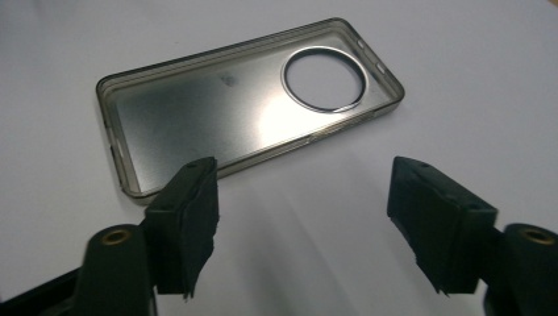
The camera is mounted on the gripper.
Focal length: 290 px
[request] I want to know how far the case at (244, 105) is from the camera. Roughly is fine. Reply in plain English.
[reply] That's 7 inches.
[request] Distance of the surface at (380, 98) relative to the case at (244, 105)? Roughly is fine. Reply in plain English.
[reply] 4 inches or so.
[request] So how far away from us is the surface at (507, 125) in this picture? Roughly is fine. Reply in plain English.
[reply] Its depth is about 7 inches.
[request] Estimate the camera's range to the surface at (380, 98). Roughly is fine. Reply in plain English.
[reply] Roughly 7 inches from the viewpoint.
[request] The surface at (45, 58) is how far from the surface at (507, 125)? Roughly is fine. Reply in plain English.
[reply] The distance is about 12 inches.
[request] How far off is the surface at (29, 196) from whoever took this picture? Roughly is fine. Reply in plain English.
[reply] Maybe 5 inches.
